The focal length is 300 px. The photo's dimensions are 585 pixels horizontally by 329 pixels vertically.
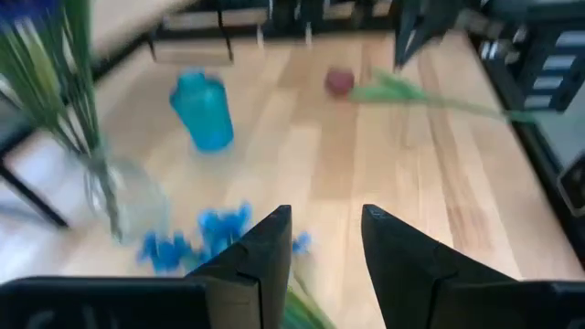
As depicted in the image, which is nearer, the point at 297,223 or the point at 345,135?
the point at 297,223

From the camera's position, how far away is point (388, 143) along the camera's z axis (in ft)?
1.236

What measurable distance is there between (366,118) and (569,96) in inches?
19.94

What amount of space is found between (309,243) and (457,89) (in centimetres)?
33.5

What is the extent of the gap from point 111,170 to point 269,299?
0.892 ft

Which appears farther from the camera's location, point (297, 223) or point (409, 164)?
point (409, 164)

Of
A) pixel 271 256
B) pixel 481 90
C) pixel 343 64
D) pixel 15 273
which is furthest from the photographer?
pixel 343 64

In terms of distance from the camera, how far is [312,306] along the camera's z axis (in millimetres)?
248

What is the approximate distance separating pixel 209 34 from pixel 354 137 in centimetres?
48.9

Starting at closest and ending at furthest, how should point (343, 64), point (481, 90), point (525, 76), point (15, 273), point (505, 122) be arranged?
1. point (15, 273)
2. point (505, 122)
3. point (481, 90)
4. point (343, 64)
5. point (525, 76)

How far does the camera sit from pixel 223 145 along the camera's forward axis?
40.8cm

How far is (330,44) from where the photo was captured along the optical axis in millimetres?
600

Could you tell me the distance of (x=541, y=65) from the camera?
574mm

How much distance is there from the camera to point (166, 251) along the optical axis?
23.6 cm

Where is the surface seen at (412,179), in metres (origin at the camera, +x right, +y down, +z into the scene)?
(0.131, 0.013, 0.330)

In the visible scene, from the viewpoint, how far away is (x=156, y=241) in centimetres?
29.2

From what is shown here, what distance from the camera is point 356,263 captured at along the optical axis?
27.0cm

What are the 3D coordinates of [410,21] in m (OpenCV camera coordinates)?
(0.127, -0.161, 0.323)

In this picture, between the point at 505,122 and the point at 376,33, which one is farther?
the point at 376,33

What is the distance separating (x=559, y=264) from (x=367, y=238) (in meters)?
0.254

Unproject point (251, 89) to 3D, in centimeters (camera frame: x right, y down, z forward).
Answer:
(-7.5, -13.6, 51.3)

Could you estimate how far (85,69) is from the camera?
0.233 meters

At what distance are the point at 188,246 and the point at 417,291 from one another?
212 millimetres
